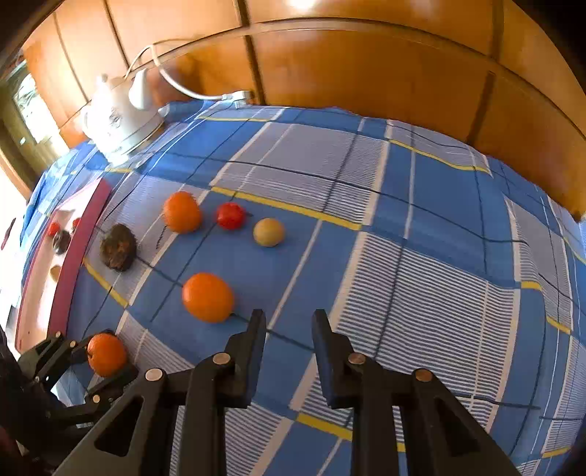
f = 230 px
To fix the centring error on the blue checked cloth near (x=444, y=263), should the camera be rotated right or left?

Right

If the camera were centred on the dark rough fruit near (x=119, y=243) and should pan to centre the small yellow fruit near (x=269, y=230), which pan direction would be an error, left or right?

Left

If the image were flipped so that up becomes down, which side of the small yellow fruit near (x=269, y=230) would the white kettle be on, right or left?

Left

